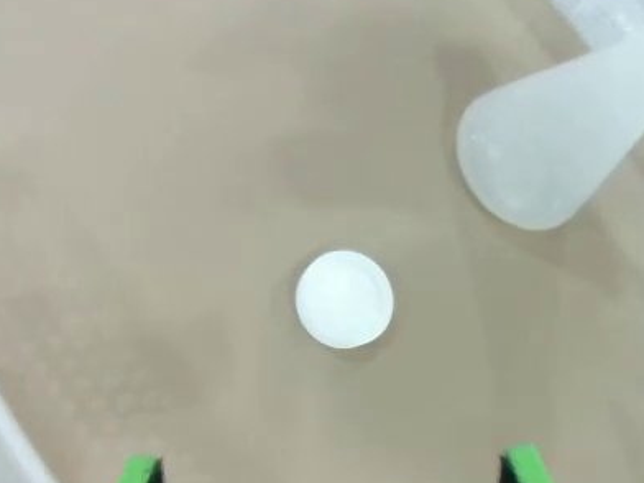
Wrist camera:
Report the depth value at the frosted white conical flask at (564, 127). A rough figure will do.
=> 33 centimeters
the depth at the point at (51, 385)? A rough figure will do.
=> 26 centimeters
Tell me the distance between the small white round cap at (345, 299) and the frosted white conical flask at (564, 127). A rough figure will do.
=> 16 centimeters
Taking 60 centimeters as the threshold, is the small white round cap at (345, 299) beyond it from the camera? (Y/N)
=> N
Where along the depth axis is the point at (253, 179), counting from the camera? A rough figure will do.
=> 33 centimeters
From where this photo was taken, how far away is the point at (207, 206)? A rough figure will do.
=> 32 centimeters
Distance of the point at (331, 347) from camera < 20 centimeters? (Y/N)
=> N
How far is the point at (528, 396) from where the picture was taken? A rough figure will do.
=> 35 centimeters
